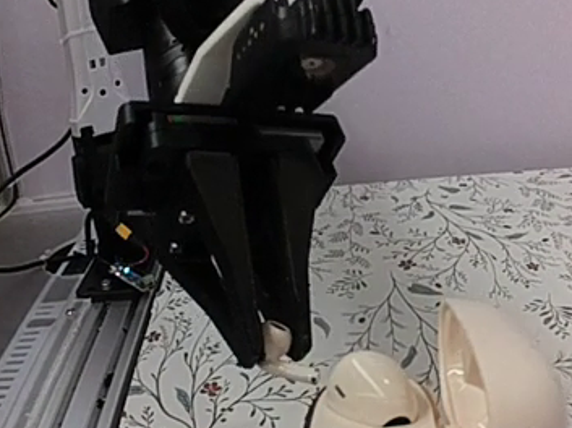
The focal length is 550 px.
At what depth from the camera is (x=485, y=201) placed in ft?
2.150

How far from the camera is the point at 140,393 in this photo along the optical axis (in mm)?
395

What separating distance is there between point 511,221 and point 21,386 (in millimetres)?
533

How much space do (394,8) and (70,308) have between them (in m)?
0.555

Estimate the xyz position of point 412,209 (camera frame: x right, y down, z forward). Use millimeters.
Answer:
(153, -5, 656)

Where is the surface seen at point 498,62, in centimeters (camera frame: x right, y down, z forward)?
(30.6, -22.4, 74.4)

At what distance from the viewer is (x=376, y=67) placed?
0.747 meters

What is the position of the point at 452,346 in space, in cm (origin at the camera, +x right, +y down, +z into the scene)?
(2.8, 2.2, 8.8)

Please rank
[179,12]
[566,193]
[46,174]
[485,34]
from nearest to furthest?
[179,12], [566,193], [485,34], [46,174]

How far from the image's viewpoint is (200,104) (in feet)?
0.722

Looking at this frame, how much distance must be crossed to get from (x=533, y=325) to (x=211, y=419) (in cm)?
26.8

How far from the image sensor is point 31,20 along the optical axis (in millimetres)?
703

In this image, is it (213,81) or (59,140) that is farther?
(59,140)

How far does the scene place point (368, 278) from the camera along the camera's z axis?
0.520 m

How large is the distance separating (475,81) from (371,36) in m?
0.659

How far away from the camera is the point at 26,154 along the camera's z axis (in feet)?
2.565

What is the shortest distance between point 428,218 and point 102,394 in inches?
16.05

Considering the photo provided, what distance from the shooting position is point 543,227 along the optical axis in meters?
0.577

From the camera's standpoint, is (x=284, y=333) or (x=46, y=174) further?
(x=46, y=174)

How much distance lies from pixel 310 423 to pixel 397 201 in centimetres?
61.1

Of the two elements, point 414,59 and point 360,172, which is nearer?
point 414,59

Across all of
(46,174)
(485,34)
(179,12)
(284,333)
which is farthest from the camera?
(46,174)

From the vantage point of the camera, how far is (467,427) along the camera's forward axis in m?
0.078
